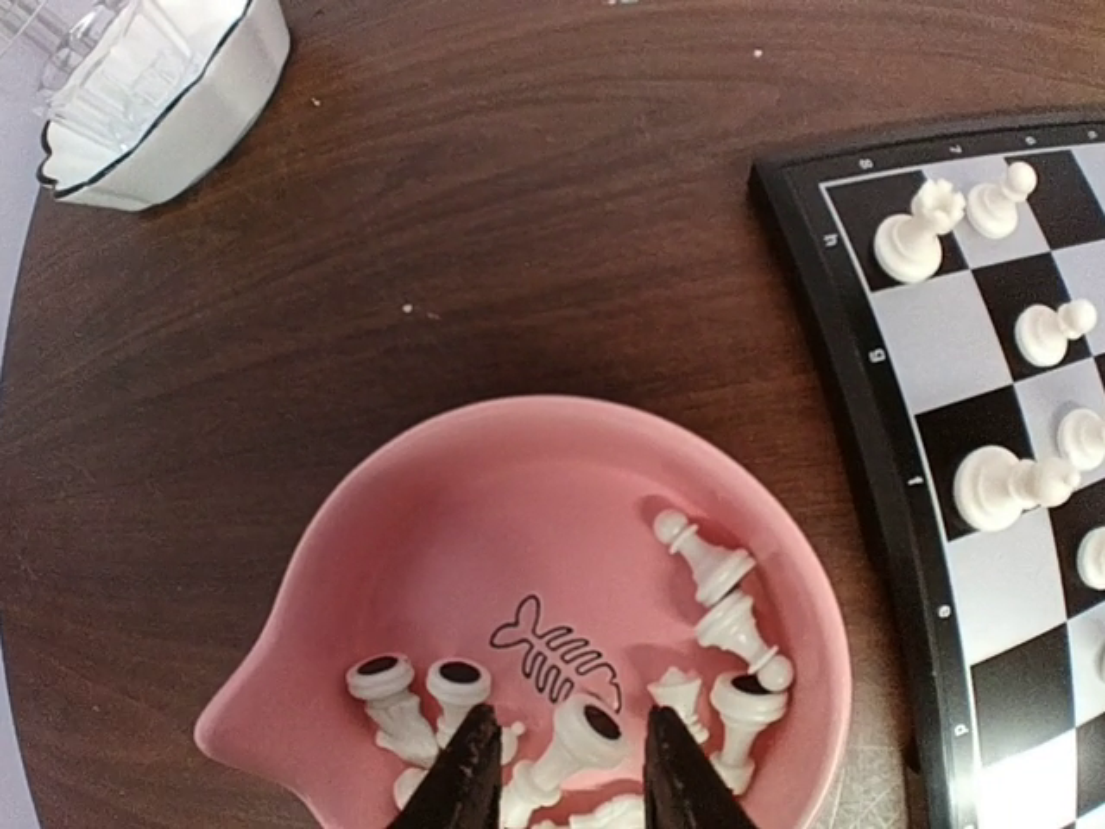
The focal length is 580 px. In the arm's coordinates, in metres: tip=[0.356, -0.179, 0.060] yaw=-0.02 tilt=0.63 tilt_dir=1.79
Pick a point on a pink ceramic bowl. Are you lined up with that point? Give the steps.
Pink ceramic bowl: pixel (492, 527)
Going straight down, the gripper lands at: (603, 679)
Offset right in the picture ≈ -0.028 m
Offset up in the picture ≈ 0.037 m
Picture right, in the arm's axes = (cos(yaw), sin(yaw)) = (cos(-0.02), sin(-0.02)) = (1.000, -0.020)
Picture up, in the arm's axes = (-sin(yaw), cos(yaw)) = (0.020, 1.000)
Move = offset right × picture right + offset up × picture up = -0.028 × (1.000, -0.020) + 0.037 × (0.020, 1.000) = (-0.027, 0.038) m
Target = tip + move = (0.356, -0.179) + (-0.027, 0.038) = (0.329, -0.141) m
Distance to move = √((-0.027)² + 0.038²) = 0.047 m
Lined up (within 0.02 m)? 0.047 ≥ 0.02, so no
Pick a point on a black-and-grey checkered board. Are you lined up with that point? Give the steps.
Black-and-grey checkered board: pixel (1003, 612)
Going straight down, the gripper lands at: (603, 679)
Offset right in the picture ≈ 0.102 m
Offset up in the picture ≈ 0.011 m
Picture right, in the arm's axes = (cos(yaw), sin(yaw)) = (cos(-0.02), sin(-0.02)) = (1.000, -0.020)
Picture up, in the arm's axes = (-sin(yaw), cos(yaw)) = (0.020, 1.000)
Move = offset right × picture right + offset up × picture up = 0.102 × (1.000, -0.020) + 0.011 × (0.020, 1.000) = (0.102, 0.009) m
Target = tip + move = (0.356, -0.179) + (0.102, 0.009) = (0.458, -0.170) m
Distance to move = √(0.102² + 0.009²) = 0.102 m
Lined up (within 0.02 m)? 0.102 ≥ 0.02, so no
